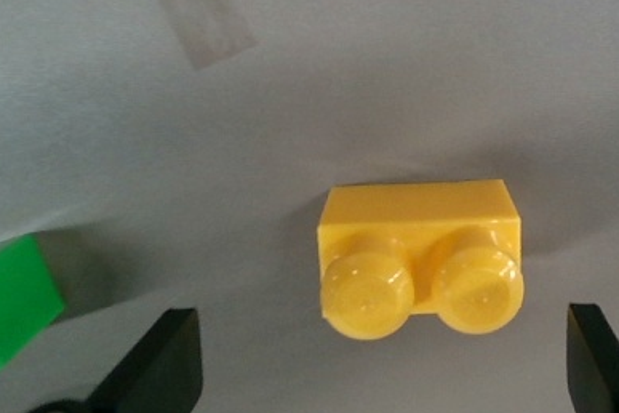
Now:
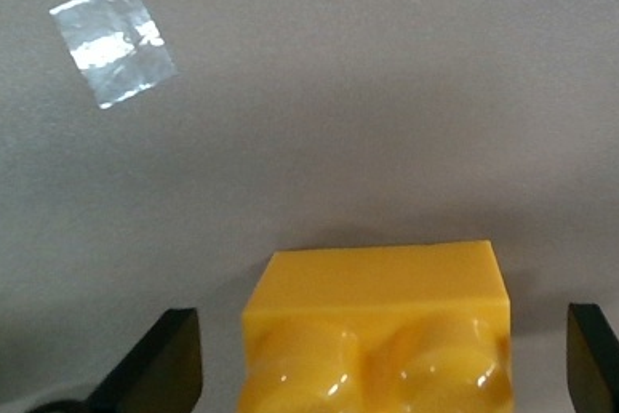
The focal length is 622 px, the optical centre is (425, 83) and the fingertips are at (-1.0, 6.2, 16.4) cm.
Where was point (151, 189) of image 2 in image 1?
[234, 136]
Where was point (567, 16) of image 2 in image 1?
[567, 2]
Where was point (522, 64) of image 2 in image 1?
[531, 39]
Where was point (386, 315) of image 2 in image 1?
[425, 229]
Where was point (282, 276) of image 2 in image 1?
[341, 203]
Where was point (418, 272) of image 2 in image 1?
[447, 200]
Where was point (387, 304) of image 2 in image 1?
[425, 222]
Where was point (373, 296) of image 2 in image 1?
[415, 216]
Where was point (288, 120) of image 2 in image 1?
[344, 82]
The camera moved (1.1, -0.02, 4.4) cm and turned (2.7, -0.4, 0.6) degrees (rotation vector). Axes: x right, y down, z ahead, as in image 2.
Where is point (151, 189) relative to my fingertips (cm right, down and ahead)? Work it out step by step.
In image 1: (234, 136)
Lens distortion: small
Without the rotation = (234, 136) rotated by (-2.7, 0.4, -0.6) degrees = (238, 168)
Disparity in x = 238 - 151 = 87 px
Pixels from centre = 238 - 425 = -187 px
Depth = (focal length × move right - pixels from centre × move ahead) / disparity = (622 × 1.1 - (-187) × 4.4) / 87 = (684.2 - (-822.8)) / 87 = 1507 / 87 = 17.3 cm
Right of the camera = (x - centre x) × depth / focal length = (151 - 425) × 17.3 / 622 = -7.6 cm
Down from the camera = (y - centre y) × depth / focal length = (189 - 83) × 17.3 / 622 = 2.9 cm
Offset = (right, down, depth) - fingertips = (-7.6, 2.9, 17.3) - (-1.0, 6.2, 16.4) = (-6.6, -3.3, 0.9) cm
Would the fingertips close on that exact spot? no
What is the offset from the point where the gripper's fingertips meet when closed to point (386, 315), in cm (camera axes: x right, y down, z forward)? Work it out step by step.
In image 1: (425, 229)
Lens distortion: small
Without the rotation = (425, 229) rotated by (-2.7, 0.4, -0.6) degrees = (431, 260)
Disparity in y = 260 - 315 = -55 px
Pixels from centre = 260 - 83 = 177 px
Depth = (focal length × move down - pixels from centre × move ahead) / disparity = (622 × (-0.02) - 177 × 4.4) / (-55) = (-12.44 - 778.8) / (-55) = -791.24 / (-55) = 14.4 cm
Right of the camera = (x - centre x) × depth / focal length = (386 - 425) × 14.4 / 622 = -0.9 cm
Down from the camera = (y - centre y) × depth / focal length = (315 - 83) × 14.4 / 622 = 5.4 cm
Offset = (right, down, depth) - fingertips = (-0.9, 5.4, 14.4) - (-1.0, 6.2, 16.4) = (0.1, -0.8, -2.0) cm
Would the fingertips close on that exact spot? maybe
